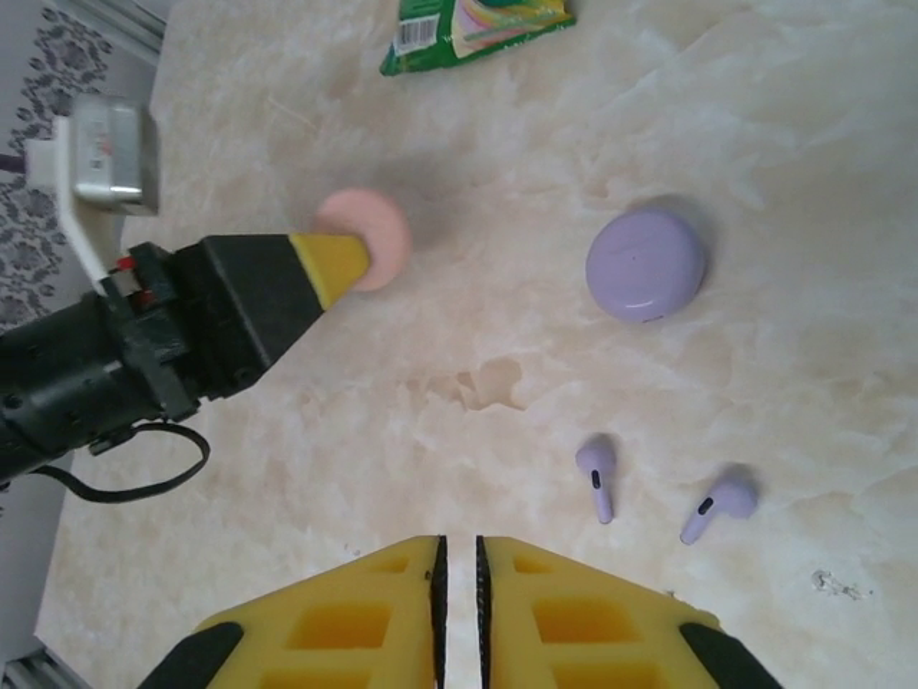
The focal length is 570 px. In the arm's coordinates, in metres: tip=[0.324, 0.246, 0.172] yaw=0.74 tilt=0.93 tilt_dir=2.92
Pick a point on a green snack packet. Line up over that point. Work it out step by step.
Green snack packet: at (441, 32)
Going straight down, the gripper lands at: (712, 529)
Error right in the image ≈ -0.113 m
Error up in the image ≈ 0.282 m
Image right, in the arm's axes = (cos(yaw), sin(yaw)) = (cos(0.74), sin(0.74)) = (0.738, 0.674)
Image up, in the arm's axes = (-sin(yaw), cos(yaw)) = (-0.674, 0.738)
Move = error right × image right + error up × image up = -0.113 × (0.738, 0.674) + 0.282 × (-0.674, 0.738) = (-0.273, 0.132) m
Goal = tip + move = (0.324, 0.246) + (-0.273, 0.132) = (0.051, 0.378) m
Distance to move = √((-0.273)² + 0.132²) = 0.303 m
Lined up before moving (within 0.02 m)? 0.303 ≥ 0.02, so no
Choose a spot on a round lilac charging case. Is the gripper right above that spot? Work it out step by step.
Round lilac charging case: at (646, 261)
Going straight down, the gripper lands at: (712, 529)
Error right in the image ≈ -0.008 m
Error up in the image ≈ 0.107 m
Image right, in the arm's axes = (cos(yaw), sin(yaw)) = (cos(0.74), sin(0.74)) = (0.738, 0.674)
Image up, in the arm's axes = (-sin(yaw), cos(yaw)) = (-0.674, 0.738)
Move = error right × image right + error up × image up = -0.008 × (0.738, 0.674) + 0.107 × (-0.674, 0.738) = (-0.078, 0.074) m
Goal = tip + move = (0.324, 0.246) + (-0.078, 0.074) = (0.246, 0.320) m
Distance to move = √((-0.078)² + 0.074²) = 0.108 m
Lined up (within 0.02 m)? 0.108 ≥ 0.02, so no
